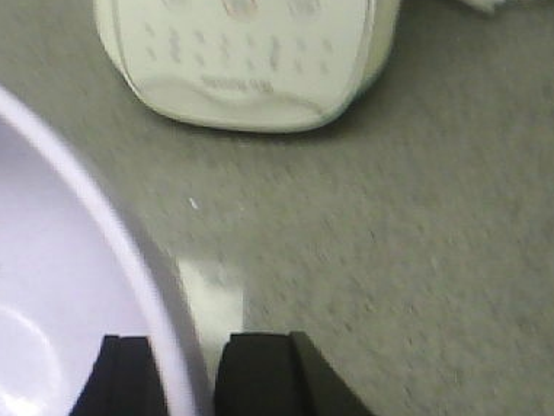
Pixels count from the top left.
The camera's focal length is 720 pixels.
Can you tell if point (67,362) is closer to the camera than point (218,58)?
A. Yes
B. No
A
Tell me the distance between the camera and point (307,223).
A. 782 mm
B. 453 mm
C. 1350 mm
B
Is point (67,168) less than 200 mm out from the lens?
A. Yes
B. No
A
How do point (204,290) and point (95,325) compare, which is closer to the camera?
A. point (204,290)
B. point (95,325)
B
Please report the distance between the lens and point (22,0).
A. 564 mm
B. 2091 mm
C. 1086 mm
D. 293 mm
A
